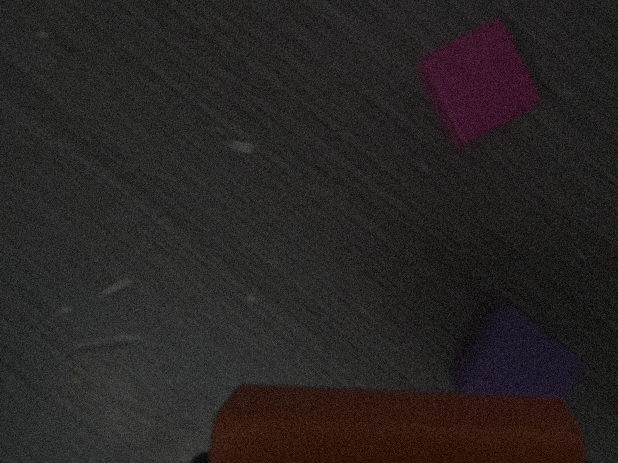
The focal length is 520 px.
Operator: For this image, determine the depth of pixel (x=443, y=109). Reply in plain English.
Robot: Pixel (x=443, y=109) sits about 0.156 m away.
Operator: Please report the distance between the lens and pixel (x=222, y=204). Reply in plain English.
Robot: Approximately 0.180 m.
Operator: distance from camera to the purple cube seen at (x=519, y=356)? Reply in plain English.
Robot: Roughly 0.153 m from the viewpoint.
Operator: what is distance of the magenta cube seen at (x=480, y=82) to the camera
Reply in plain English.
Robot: 0.153 m.
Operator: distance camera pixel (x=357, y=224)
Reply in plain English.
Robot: Maybe 0.174 m.
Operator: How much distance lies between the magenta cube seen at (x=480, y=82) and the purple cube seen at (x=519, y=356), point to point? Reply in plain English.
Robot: Somewhere around 0.081 m.
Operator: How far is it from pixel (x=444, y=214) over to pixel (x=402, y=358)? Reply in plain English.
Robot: Around 0.047 m, point to point.
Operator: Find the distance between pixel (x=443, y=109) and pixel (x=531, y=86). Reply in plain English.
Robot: Approximately 0.029 m.
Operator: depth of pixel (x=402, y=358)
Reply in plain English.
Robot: Depth: 0.173 m.
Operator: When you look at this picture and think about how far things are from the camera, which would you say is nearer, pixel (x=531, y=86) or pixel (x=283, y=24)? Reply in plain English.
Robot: Looks like pixel (x=531, y=86).
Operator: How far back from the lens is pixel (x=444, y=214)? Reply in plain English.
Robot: Roughly 0.171 m.
